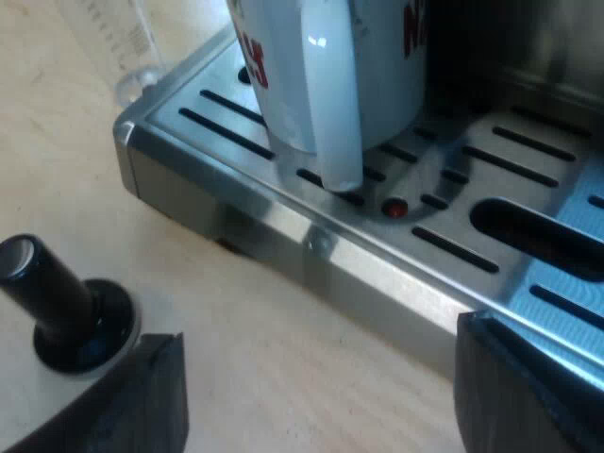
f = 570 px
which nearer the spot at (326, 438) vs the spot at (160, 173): The spot at (326, 438)
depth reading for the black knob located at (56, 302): 25.7 cm
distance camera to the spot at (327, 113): 18.9 cm
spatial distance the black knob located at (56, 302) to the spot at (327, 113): 15.3 cm
